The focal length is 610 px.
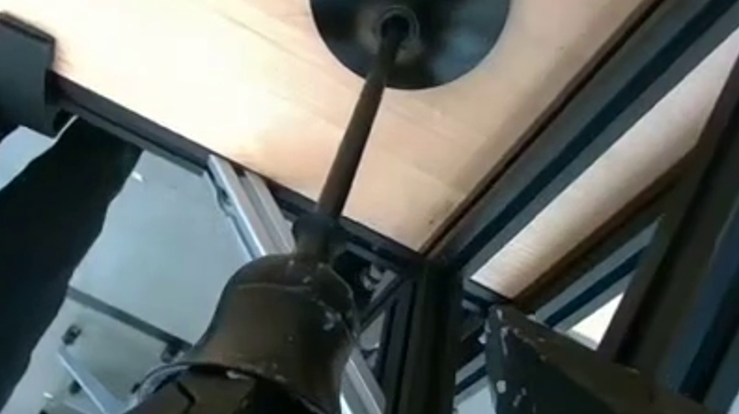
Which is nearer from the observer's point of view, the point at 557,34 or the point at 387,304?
the point at 557,34

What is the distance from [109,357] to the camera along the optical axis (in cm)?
165.1

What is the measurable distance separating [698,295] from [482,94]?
0.131m

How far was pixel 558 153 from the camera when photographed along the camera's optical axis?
24.1 centimetres

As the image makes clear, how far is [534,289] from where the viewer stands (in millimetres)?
305

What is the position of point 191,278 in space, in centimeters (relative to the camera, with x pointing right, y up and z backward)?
(-42.2, -17.0, -138.7)

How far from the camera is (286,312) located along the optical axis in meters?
0.092

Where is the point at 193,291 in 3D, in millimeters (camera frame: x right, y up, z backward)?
(-427, -205, -1420)

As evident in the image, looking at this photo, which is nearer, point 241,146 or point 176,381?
point 176,381

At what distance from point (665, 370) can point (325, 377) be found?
82 millimetres

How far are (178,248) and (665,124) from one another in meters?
1.223

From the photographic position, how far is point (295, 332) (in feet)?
0.293

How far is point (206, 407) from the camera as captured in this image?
0.215ft

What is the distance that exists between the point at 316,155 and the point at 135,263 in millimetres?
1240

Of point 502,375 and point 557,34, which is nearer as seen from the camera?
point 502,375

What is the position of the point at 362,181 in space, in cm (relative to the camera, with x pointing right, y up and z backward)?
(-0.4, 1.2, -28.3)

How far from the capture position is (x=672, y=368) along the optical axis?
13.2 cm

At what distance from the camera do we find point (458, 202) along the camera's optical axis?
284mm

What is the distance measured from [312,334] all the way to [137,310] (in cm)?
156.1

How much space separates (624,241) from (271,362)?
0.219 metres

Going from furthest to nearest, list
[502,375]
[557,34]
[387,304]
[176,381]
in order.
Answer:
[387,304]
[557,34]
[502,375]
[176,381]

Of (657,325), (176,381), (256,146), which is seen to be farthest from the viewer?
(256,146)

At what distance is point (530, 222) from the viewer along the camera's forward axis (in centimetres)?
27.6
